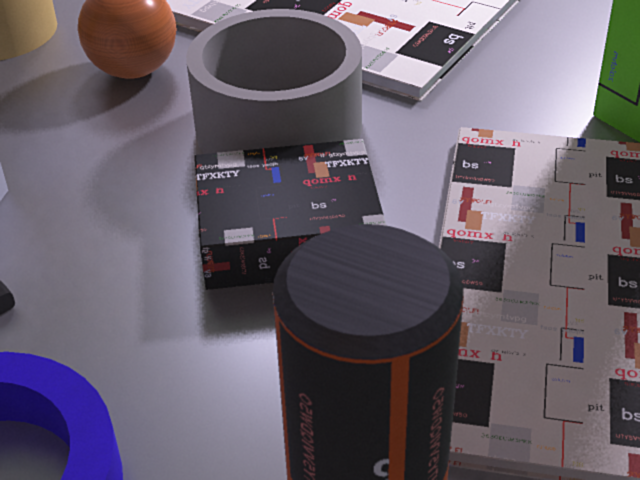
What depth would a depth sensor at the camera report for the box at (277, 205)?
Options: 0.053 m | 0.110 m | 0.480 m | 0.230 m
0.480 m
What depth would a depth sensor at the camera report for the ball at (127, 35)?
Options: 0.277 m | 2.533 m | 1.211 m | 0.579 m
0.579 m
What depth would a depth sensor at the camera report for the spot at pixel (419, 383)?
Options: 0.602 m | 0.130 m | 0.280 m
0.280 m
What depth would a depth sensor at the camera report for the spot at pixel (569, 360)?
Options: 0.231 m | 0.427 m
0.427 m
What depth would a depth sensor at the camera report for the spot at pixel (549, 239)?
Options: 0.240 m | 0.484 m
0.484 m
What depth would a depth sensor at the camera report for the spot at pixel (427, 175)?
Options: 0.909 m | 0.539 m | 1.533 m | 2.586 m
0.539 m
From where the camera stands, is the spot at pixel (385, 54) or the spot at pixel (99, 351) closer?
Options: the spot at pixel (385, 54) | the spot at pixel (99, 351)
the spot at pixel (99, 351)
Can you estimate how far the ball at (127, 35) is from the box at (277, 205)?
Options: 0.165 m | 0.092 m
0.165 m
